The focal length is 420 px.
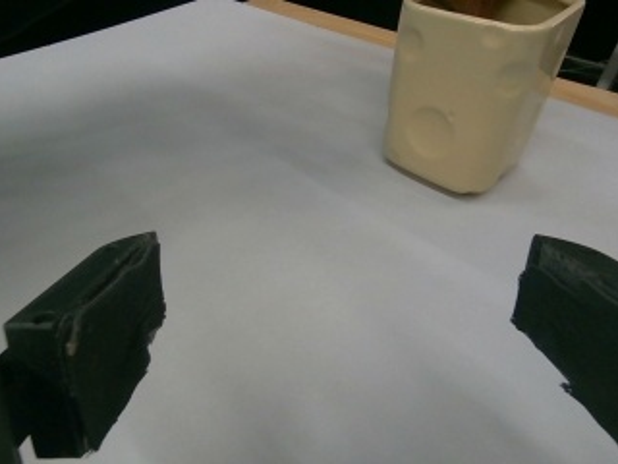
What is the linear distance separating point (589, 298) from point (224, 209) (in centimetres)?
22.7

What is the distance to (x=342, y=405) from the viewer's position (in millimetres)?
184

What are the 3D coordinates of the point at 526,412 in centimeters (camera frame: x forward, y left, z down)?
(18.2, -9.4, 7.8)

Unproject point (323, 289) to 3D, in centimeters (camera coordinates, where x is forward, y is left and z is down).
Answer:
(22.8, -0.8, 3.1)

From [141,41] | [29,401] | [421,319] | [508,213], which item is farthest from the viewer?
[141,41]

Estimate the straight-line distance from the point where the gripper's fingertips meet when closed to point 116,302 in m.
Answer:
0.06

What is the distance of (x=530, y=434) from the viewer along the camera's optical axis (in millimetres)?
176

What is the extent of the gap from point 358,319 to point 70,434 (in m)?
0.17

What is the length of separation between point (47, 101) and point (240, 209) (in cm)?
24.4

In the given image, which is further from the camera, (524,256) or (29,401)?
(524,256)

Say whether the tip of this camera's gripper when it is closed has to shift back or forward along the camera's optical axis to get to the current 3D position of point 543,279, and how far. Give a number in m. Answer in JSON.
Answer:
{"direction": "back", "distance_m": 0.031}

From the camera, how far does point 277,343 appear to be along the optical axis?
205mm

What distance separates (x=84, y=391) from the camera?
6.1 cm

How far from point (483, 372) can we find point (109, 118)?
0.34 metres

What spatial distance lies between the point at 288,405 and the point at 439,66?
19.4cm

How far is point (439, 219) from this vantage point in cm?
26.8

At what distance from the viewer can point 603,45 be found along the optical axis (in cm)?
152.1

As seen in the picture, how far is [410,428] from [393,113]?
0.616 ft

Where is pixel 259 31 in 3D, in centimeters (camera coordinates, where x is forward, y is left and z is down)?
(49.4, 5.9, -23.7)

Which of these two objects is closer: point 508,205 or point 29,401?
point 29,401

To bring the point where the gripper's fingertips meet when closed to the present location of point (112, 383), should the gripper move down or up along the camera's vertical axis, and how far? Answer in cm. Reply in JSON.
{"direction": "down", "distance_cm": 1.7}

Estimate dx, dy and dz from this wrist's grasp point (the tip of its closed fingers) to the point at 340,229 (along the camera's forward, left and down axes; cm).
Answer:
(14.8, -1.4, -1.0)

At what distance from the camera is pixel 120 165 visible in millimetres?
308

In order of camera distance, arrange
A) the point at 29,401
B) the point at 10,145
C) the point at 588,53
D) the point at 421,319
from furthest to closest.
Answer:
the point at 588,53, the point at 10,145, the point at 421,319, the point at 29,401

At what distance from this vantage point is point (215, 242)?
252mm

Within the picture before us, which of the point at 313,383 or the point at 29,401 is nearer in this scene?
the point at 29,401

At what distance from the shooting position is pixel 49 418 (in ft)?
0.20
